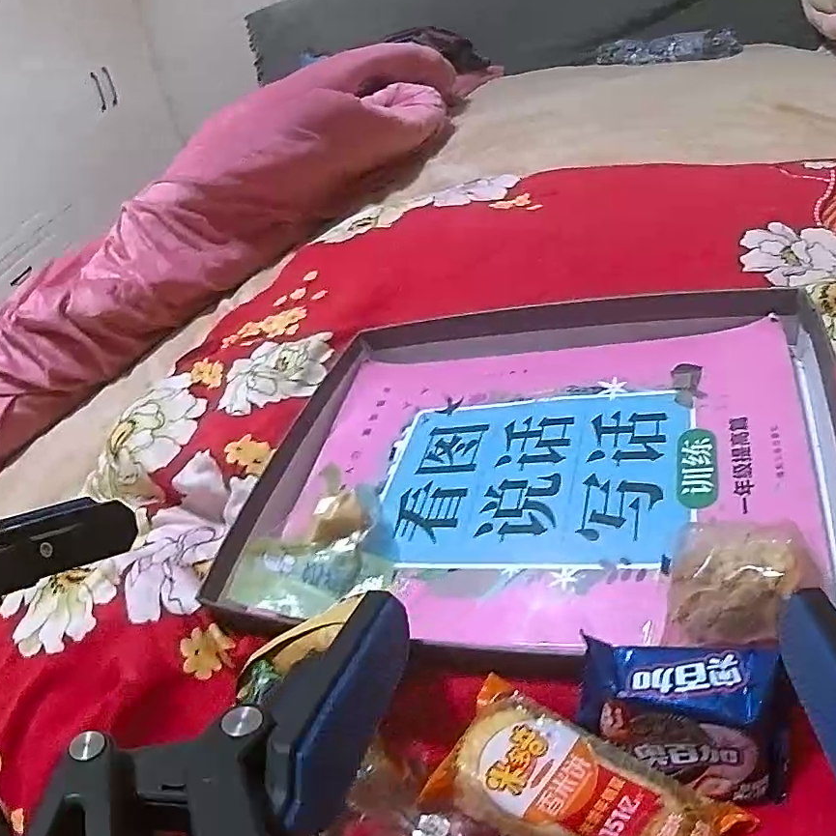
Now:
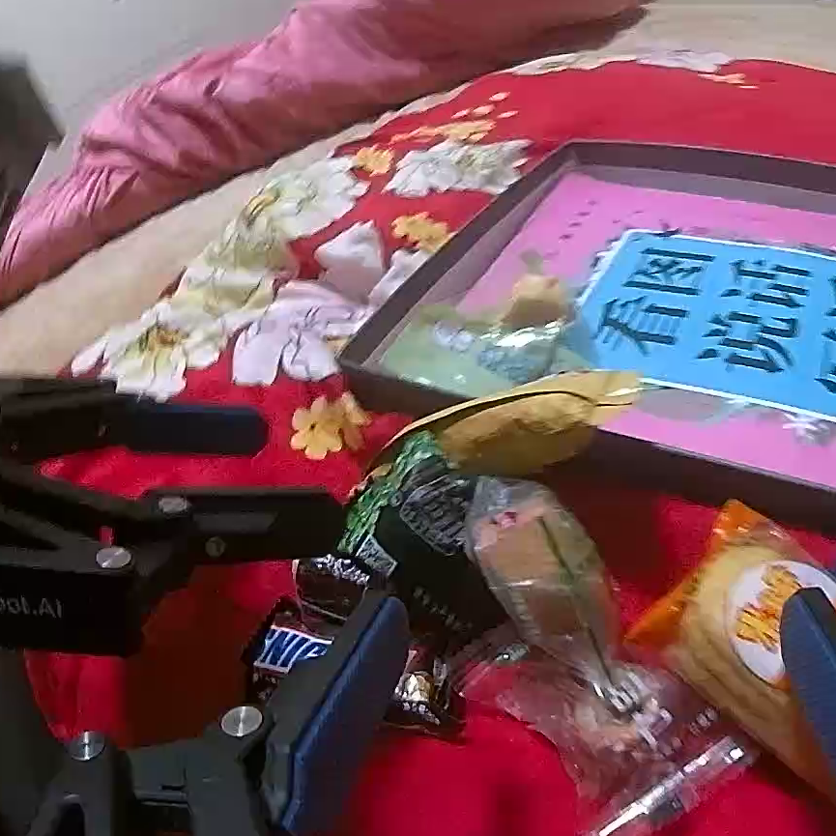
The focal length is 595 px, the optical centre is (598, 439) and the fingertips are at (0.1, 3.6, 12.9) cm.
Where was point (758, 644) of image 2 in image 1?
[506, 791]
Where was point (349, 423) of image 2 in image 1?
[219, 648]
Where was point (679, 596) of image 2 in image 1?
[447, 763]
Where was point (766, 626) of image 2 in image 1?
[513, 776]
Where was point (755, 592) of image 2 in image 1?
[503, 751]
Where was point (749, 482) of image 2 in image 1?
[499, 658]
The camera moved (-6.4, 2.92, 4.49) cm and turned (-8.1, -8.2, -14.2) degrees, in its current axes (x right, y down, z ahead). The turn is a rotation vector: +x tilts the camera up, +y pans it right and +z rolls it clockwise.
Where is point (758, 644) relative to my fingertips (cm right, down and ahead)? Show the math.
Match in image 1: (506, 791)
Lens distortion: too large to triangulate
Depth by eye ≈ 12.9 cm
Right of the camera ≈ 3.7 cm
Down from the camera ≈ 4.8 cm
Offset = (right, down, depth) - fingertips = (3.7, 4.8, 12.9) - (0.1, 3.6, 12.9) = (3.6, 1.2, 0.0) cm
Would closing now pinch that exact spot? maybe
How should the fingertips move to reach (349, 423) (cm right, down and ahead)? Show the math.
Match in image 1: (219, 648)
Lens distortion: too large to triangulate
Depth by eye ≈ 22.1 cm
Right of the camera ≈ -9.9 cm
Down from the camera ≈ -0.6 cm
Offset = (right, down, depth) - fingertips = (-9.9, -0.6, 22.1) - (0.1, 3.6, 12.9) = (-10.0, -4.2, 9.2) cm
Would closing now pinch that exact spot? no
